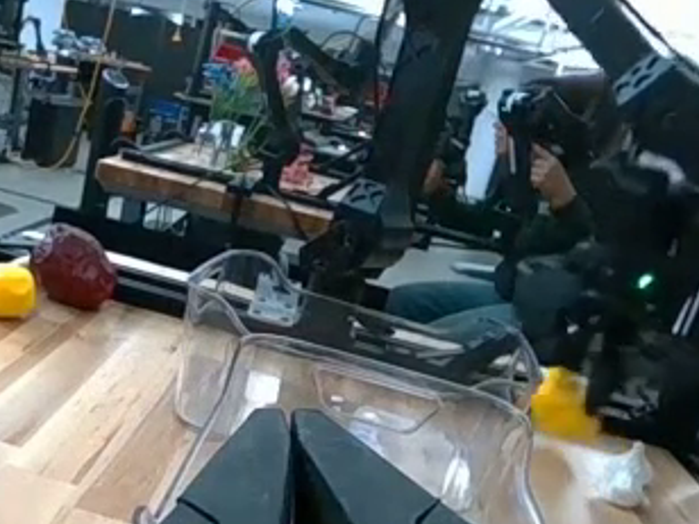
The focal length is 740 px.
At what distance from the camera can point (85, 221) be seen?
172.0cm

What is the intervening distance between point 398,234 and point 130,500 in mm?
403

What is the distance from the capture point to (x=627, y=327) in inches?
25.08

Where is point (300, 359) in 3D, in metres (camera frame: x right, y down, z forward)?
(-0.044, 0.085, 0.638)

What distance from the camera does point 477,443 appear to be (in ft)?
2.120

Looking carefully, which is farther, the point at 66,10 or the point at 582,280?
the point at 66,10

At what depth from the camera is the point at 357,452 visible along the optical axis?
88mm

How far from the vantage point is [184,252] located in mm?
1707

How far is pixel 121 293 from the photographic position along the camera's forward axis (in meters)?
0.756

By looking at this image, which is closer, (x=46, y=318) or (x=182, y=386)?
(x=182, y=386)

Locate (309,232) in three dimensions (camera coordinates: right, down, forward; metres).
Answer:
(-0.100, -0.069, 1.774)

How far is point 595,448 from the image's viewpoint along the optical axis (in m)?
0.725

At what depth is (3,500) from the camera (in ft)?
1.227

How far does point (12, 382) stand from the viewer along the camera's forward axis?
509 millimetres

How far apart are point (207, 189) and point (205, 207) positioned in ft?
0.144

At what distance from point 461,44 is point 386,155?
118mm

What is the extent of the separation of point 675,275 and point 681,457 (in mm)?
235

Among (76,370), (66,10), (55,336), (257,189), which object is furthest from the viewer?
(66,10)

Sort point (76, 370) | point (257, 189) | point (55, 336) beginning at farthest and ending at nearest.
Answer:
point (257, 189) → point (55, 336) → point (76, 370)

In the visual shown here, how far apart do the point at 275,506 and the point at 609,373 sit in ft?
2.051

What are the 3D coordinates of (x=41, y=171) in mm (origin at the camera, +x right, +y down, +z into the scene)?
(-2252, -676, 5172)

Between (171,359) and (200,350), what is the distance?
0.278 ft

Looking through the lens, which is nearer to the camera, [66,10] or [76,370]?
[76,370]
